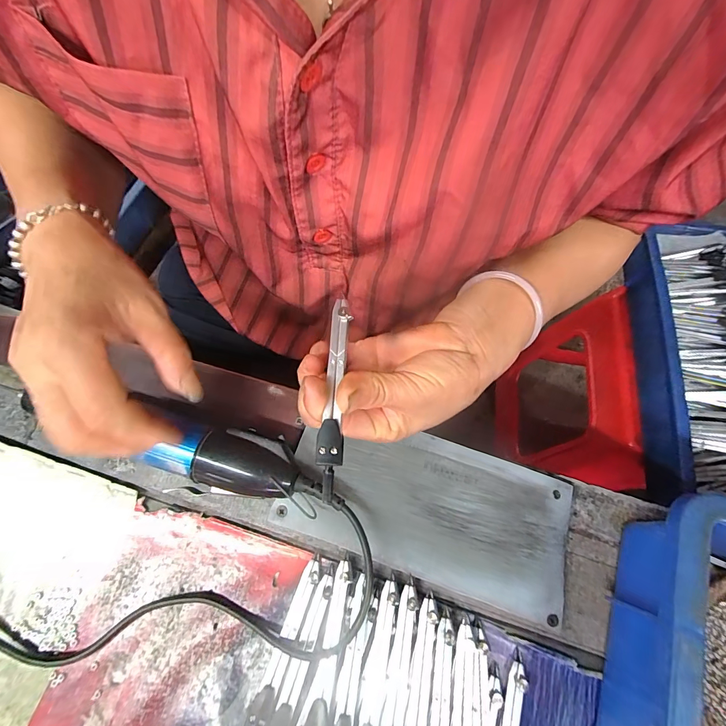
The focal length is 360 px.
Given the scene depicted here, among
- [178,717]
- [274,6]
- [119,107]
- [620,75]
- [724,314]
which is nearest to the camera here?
[274,6]

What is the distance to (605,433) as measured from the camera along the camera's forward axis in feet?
1.60

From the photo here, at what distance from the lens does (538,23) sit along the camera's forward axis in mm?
137

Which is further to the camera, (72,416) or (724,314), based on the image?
(724,314)

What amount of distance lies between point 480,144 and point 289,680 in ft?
1.05

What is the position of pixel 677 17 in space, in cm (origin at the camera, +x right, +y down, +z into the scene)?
(12.2, -13.5, 14.1)

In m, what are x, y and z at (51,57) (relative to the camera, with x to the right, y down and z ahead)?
(-0.158, -0.155, 0.184)

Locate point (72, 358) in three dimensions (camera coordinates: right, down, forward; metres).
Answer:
(-0.136, -0.002, 0.169)

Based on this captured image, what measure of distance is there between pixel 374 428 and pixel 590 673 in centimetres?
20.4

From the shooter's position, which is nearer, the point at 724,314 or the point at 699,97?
the point at 699,97

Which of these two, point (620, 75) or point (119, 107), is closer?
point (620, 75)

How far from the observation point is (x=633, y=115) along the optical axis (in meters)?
0.17

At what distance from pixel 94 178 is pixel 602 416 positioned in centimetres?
61.5

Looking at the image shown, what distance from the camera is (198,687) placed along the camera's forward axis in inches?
8.92

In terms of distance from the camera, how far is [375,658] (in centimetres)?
22.2

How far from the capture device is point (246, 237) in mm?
259

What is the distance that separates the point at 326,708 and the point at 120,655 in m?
0.14

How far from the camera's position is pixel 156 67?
0.17 meters

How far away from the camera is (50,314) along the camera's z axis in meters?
0.17

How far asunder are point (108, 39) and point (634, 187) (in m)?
0.28

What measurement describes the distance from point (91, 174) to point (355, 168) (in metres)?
0.20

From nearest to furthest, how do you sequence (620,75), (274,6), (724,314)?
(274,6) < (620,75) < (724,314)

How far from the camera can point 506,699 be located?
0.22 meters
